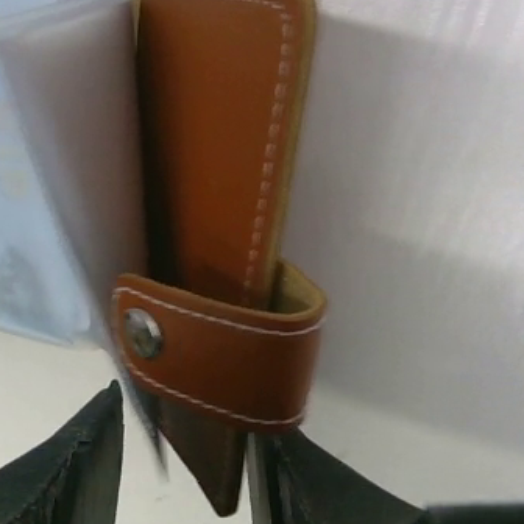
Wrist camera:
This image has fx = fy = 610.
> Cutting the print down the middle and keeping only the left piece, would you still have most of the wallet at (77, 123)? Return JSON.
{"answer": "yes"}
> From which side should air be blown at the wallet at (77, 123) to move it away from the photo's middle, right or left? Return JSON.
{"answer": "right"}
